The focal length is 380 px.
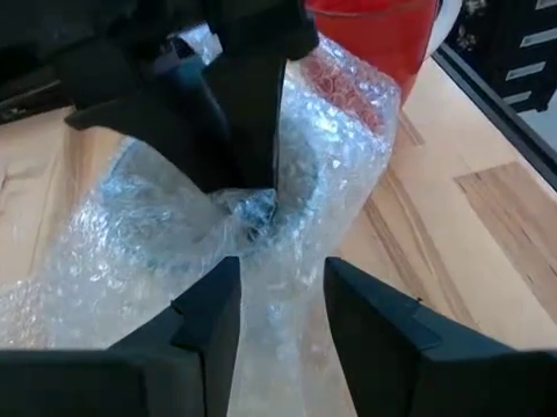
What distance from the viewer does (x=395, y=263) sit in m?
0.230

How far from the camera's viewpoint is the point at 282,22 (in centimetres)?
9.4

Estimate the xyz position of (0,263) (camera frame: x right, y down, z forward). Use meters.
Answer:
(-0.211, 0.042, 0.268)

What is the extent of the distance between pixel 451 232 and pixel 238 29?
0.194 m

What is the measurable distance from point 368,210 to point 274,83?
0.169 meters

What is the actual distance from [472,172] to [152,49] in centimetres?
23.1

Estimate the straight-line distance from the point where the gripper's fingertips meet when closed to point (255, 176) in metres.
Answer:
0.038

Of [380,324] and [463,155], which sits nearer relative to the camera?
[380,324]

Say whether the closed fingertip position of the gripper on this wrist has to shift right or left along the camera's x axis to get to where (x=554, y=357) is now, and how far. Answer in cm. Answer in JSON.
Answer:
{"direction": "right", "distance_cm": 2.4}

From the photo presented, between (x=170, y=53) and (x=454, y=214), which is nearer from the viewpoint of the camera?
(x=170, y=53)

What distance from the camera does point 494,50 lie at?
0.446 meters

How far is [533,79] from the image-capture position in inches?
19.32

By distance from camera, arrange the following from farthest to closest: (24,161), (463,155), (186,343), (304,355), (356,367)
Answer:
(24,161) → (463,155) → (304,355) → (356,367) → (186,343)

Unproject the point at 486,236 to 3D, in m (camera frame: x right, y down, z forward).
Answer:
(0.124, 0.017, 0.233)

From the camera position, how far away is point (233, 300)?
0.084 metres

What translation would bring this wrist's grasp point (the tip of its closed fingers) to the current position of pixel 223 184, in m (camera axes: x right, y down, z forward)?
(-0.021, -0.028, 0.021)

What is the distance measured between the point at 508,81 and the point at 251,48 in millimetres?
501

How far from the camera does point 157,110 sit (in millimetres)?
107

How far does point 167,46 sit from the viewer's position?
0.113 meters

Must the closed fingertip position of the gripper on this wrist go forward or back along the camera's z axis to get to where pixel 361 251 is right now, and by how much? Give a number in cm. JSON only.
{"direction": "forward", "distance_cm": 12.8}

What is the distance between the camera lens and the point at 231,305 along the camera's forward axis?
0.080 meters

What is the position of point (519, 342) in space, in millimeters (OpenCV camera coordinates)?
(121, 68, 196)

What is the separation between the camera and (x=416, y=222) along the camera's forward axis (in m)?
0.245

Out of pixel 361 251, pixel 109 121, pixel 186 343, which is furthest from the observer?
pixel 361 251

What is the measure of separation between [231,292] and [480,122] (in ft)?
0.913

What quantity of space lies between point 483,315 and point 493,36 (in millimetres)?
362

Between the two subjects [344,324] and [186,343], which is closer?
[186,343]
